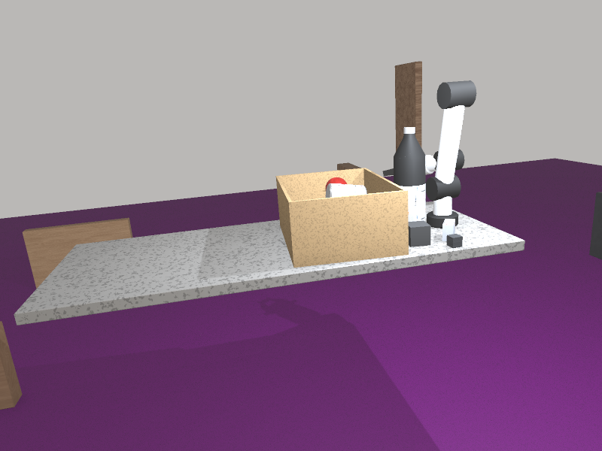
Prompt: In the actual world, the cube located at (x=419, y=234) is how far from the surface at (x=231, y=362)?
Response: 3.9 ft

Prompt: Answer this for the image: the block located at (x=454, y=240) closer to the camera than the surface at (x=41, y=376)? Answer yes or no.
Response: Yes

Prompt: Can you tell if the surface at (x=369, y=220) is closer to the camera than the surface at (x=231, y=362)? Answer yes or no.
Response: Yes

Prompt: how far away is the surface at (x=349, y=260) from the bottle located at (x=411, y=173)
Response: 1.0 ft

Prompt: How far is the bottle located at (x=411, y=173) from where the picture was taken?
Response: 4.1 ft

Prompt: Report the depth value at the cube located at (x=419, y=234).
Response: 4.0 ft

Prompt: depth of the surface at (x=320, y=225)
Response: 3.7 ft

